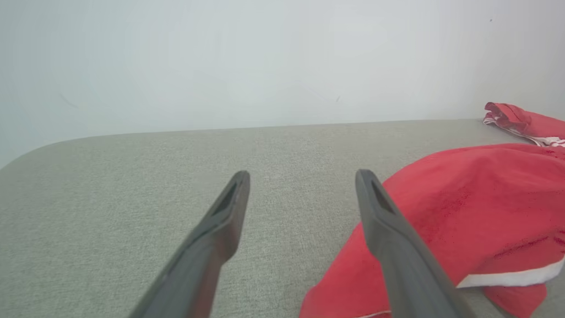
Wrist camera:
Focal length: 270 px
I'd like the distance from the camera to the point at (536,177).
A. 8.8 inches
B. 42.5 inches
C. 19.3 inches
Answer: A
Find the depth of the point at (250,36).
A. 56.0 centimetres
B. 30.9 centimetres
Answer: A
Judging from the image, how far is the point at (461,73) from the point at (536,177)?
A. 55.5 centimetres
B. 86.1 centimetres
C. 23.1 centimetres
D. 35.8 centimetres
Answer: A
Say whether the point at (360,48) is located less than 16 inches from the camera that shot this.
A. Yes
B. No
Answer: B
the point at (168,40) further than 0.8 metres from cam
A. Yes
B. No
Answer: B
